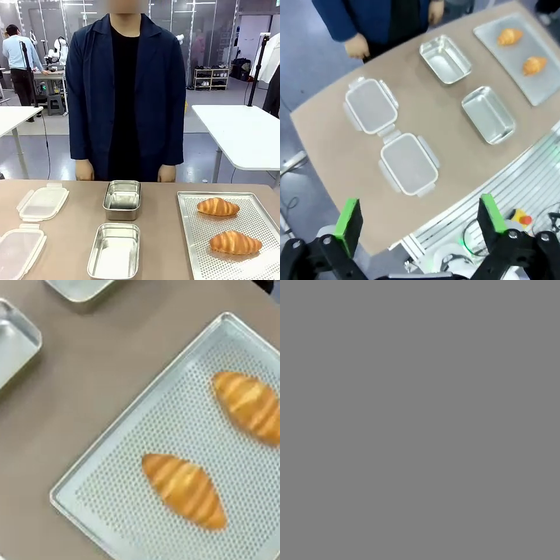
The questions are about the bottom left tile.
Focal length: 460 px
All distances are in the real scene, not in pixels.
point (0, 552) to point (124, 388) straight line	30.4 cm
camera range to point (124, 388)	70.0 cm
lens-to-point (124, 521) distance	64.3 cm
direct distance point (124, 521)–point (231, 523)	15.4 cm
